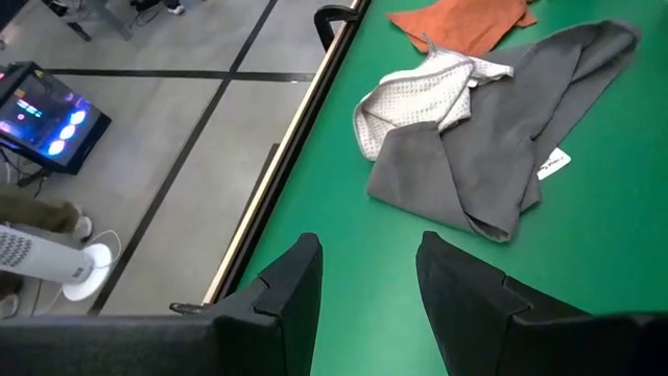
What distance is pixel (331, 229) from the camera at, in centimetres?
48.4

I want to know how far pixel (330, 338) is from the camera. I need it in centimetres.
41.6

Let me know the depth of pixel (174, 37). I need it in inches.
104.9

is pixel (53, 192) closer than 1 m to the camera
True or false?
false

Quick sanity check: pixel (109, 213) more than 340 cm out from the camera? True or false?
false

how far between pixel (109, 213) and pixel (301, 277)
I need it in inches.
92.3

